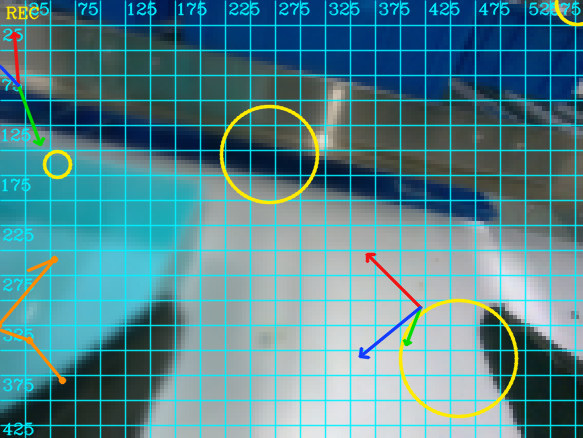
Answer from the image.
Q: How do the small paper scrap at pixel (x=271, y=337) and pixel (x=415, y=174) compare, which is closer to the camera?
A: the small paper scrap at pixel (x=271, y=337)
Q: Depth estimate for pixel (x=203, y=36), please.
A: 423mm
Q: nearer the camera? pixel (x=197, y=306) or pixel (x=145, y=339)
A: pixel (x=145, y=339)
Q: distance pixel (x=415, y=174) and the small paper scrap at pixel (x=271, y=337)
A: 288mm
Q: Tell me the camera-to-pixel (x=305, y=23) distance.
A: 411mm
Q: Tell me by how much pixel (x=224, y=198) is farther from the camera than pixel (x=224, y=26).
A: 92mm
